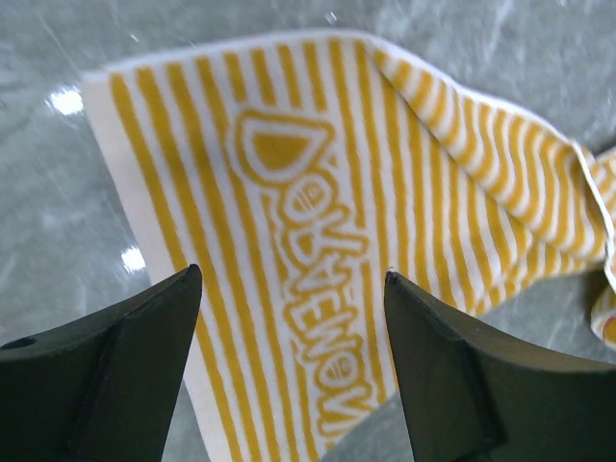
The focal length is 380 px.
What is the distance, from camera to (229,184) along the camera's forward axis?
0.238 metres

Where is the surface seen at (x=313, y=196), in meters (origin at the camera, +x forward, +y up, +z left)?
(0.257, 0.025, -0.005)

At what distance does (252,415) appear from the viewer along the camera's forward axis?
302 mm

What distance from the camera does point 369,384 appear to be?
0.966 feet

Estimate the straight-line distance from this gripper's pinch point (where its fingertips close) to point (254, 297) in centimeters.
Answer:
12.6

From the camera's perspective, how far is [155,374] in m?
0.106

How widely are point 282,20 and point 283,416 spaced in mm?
290

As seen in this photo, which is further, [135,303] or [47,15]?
[47,15]

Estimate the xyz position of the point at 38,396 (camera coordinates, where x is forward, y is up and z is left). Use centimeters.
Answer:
(6.1, -2.7, 4.4)

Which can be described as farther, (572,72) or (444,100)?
(572,72)

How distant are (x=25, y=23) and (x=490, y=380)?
0.246 m

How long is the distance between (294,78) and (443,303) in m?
0.172

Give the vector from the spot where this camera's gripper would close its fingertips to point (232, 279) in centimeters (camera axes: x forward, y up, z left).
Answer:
(11.0, -1.4, 4.5)

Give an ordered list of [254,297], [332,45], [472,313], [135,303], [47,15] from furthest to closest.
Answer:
[472,313] → [254,297] → [332,45] → [47,15] → [135,303]

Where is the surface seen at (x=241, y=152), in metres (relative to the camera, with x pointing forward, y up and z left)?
(0.233, 0.050, 0.041)

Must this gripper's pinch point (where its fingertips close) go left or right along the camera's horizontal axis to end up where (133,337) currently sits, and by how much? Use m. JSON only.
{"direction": "left", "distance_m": 0.037}

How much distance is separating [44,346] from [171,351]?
0.050 meters

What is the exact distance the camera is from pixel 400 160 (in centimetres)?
26.7

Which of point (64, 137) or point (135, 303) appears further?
point (64, 137)

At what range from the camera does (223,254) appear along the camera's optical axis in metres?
0.251

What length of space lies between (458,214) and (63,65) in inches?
10.93

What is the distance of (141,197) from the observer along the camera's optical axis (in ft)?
0.741

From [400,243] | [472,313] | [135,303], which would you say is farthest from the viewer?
[472,313]

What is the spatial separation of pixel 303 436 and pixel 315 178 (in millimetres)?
214

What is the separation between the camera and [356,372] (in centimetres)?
29.9

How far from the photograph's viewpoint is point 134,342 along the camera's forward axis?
93 mm

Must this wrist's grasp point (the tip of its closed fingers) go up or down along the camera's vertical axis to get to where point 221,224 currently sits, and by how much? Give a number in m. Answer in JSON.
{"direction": "up", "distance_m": 0.023}
